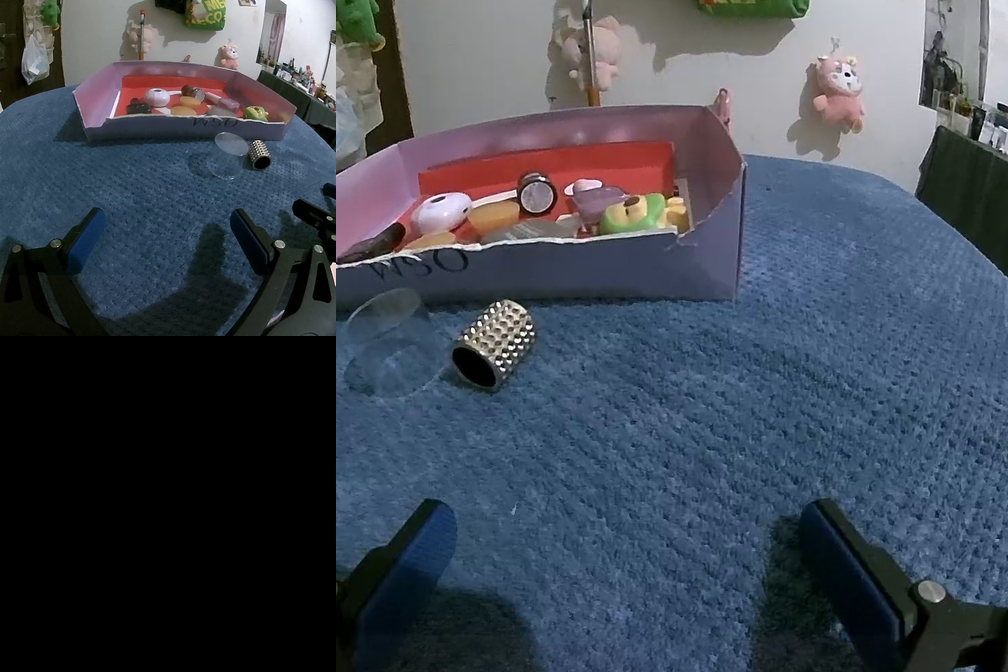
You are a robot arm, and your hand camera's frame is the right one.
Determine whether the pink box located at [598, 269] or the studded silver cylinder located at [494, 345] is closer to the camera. The nearer one is the studded silver cylinder.
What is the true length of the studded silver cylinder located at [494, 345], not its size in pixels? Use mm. 38 mm, roughly.
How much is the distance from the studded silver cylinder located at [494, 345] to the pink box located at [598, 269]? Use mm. It comes to 61 mm.
